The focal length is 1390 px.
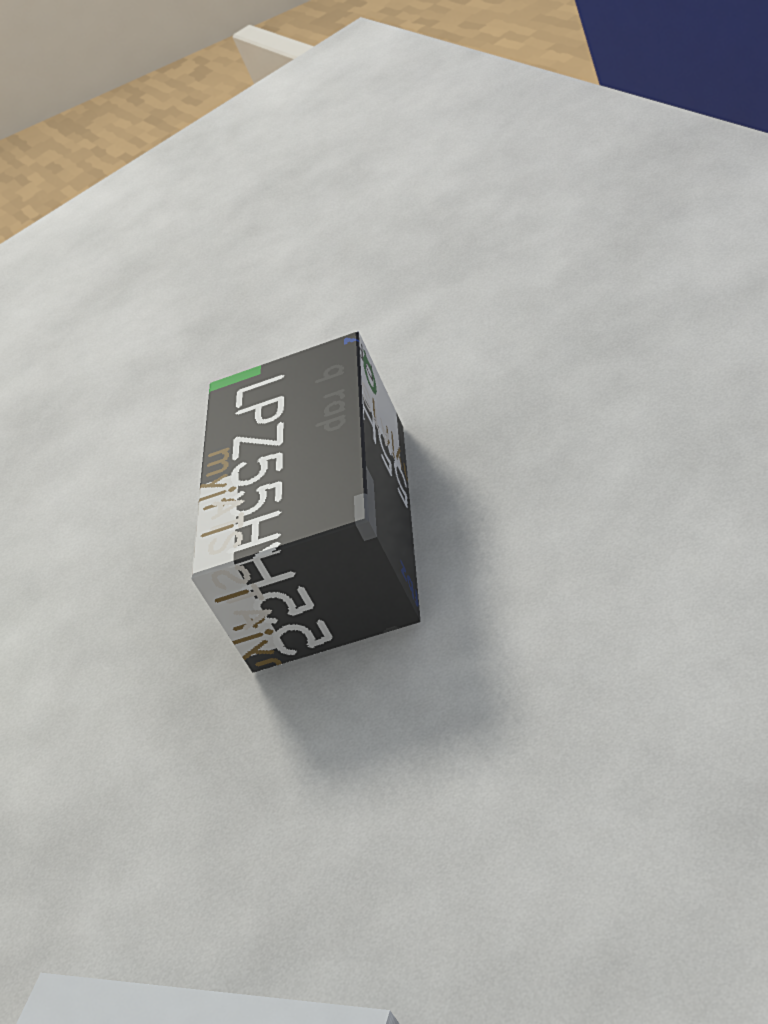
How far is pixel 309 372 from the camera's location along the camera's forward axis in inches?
16.07

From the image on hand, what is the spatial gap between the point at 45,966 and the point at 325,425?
15.7 cm

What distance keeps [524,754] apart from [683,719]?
0.04 m

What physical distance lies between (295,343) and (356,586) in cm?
16.4

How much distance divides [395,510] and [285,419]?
0.04m

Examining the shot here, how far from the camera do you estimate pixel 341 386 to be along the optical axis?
1.301 feet

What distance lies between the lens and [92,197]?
674 millimetres

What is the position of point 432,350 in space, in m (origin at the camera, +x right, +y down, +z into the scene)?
(0.016, -0.054, 0.467)

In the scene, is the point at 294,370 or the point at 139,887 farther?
the point at 294,370

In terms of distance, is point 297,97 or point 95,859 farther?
point 297,97

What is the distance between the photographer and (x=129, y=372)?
0.53 meters

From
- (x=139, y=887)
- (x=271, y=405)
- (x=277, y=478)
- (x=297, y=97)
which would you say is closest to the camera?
(x=139, y=887)

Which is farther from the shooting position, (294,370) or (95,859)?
(294,370)

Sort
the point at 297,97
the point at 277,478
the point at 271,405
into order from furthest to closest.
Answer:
the point at 297,97
the point at 271,405
the point at 277,478

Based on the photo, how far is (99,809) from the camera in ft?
1.20

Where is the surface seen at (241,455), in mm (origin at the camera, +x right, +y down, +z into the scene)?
(-40, -16, 390)

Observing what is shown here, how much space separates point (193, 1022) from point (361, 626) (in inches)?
4.45

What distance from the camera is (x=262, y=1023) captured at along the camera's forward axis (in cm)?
29.3

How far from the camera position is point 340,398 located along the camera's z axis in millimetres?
392

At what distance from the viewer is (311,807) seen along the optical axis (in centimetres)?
33.9

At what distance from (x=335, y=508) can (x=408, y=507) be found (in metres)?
0.05

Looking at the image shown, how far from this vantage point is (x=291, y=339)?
50.6 centimetres

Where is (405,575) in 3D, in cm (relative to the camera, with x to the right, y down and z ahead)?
(0.6, 1.7, 37.1)
